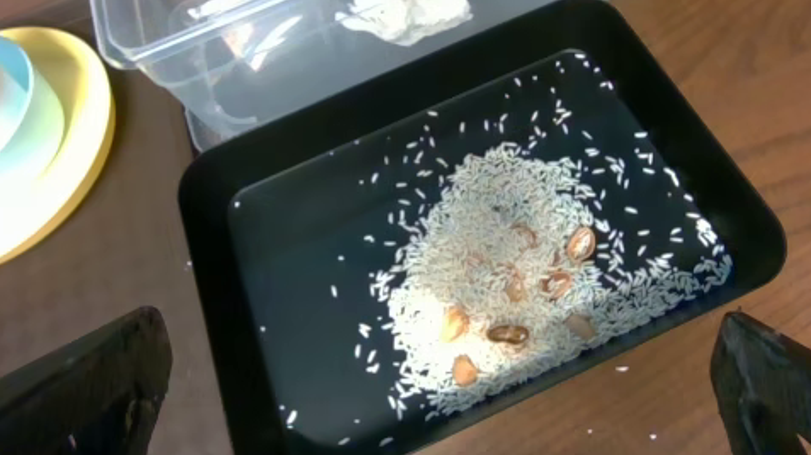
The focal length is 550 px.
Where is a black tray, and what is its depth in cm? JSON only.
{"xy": [281, 209], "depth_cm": 32.7}
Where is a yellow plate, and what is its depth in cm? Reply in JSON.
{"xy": [67, 60], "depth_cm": 38.1}
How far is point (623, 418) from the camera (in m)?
0.260
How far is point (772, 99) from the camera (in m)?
0.321
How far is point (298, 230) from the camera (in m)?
0.320
